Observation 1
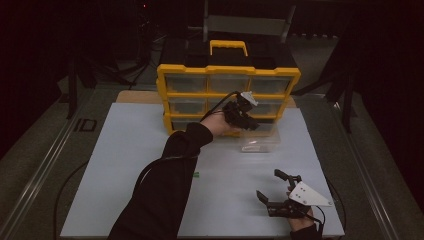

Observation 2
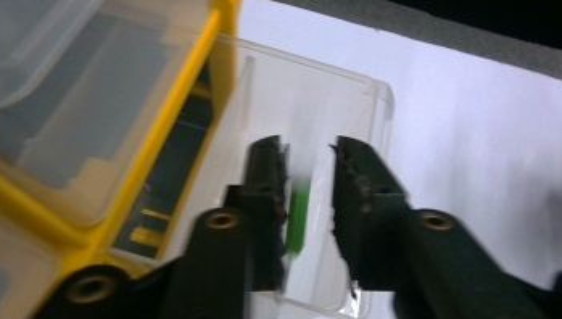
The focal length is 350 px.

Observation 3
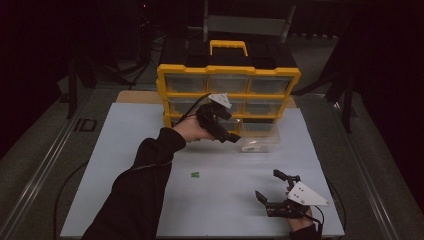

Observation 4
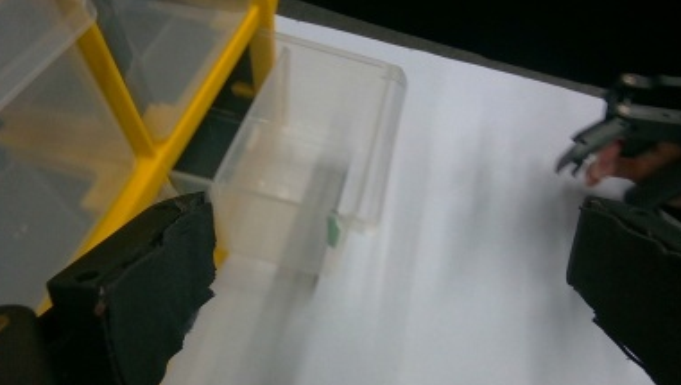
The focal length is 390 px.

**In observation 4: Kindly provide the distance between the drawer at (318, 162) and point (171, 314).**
25.3 centimetres

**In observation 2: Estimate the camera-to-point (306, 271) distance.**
23.2 centimetres

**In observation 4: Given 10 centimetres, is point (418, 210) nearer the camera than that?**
No

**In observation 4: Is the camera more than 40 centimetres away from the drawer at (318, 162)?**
No

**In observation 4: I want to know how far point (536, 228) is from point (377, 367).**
17.4 centimetres

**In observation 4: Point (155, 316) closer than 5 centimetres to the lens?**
No

